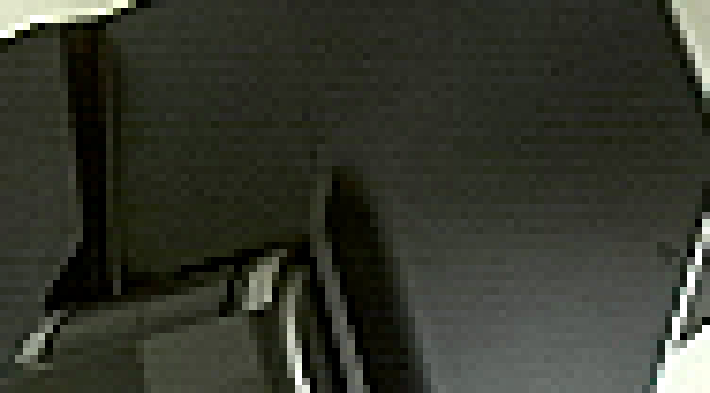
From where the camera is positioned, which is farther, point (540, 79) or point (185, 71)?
point (185, 71)

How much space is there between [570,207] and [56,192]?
36.9cm

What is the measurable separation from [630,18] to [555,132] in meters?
0.08

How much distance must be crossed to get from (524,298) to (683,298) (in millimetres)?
83

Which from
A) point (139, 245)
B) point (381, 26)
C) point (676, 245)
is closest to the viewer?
point (676, 245)

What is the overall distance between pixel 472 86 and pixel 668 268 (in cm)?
15.1

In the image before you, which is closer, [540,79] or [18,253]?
[540,79]

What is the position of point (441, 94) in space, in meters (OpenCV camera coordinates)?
(0.054, -0.064, 0.424)

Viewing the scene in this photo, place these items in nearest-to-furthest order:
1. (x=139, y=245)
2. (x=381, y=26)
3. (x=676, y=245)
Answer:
(x=676, y=245) < (x=381, y=26) < (x=139, y=245)

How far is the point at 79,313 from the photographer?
408 mm

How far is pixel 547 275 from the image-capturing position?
0.39m

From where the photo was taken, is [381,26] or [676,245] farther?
[381,26]

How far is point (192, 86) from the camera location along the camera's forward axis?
20.86 inches

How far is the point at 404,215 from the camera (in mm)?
416

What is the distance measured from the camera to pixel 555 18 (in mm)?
412

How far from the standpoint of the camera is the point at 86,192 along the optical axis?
51.2 centimetres

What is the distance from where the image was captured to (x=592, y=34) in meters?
0.41

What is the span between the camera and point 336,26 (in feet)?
1.47

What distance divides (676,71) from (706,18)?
29.7 cm

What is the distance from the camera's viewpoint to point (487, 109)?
416 mm

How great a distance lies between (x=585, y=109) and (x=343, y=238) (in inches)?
6.40

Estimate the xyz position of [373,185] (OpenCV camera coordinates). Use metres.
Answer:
(0.011, -0.007, 0.424)

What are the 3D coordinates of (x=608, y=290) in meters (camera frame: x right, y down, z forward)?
(0.140, 0.052, 0.386)
